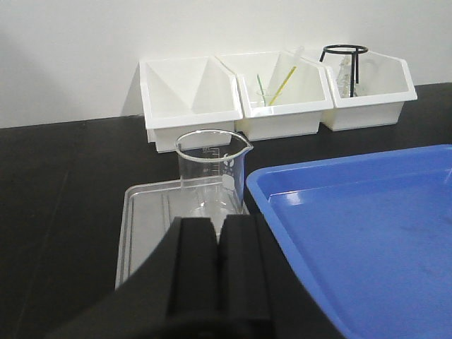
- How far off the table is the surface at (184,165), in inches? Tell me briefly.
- The surface at (184,165) is 3.5 inches above the table.
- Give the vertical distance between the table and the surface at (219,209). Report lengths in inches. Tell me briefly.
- The surface at (219,209) is 1.2 inches above the table.
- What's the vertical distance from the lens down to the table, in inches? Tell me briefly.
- The camera is 9.9 inches above the table.
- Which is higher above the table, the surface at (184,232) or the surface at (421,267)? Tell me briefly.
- The one that's higher is the surface at (184,232).
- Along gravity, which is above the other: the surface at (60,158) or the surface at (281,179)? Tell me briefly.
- The one that's higher is the surface at (281,179).
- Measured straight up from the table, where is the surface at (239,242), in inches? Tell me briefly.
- Relative to the table, the height of the surface at (239,242) is 7.3 inches.
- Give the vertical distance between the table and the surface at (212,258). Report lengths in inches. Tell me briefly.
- The surface at (212,258) is 7.3 inches above the table.
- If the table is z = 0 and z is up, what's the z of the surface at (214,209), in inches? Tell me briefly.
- The surface at (214,209) is 1.3 inches above the table.
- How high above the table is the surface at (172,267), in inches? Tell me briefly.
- Relative to the table, the height of the surface at (172,267) is 7.5 inches.
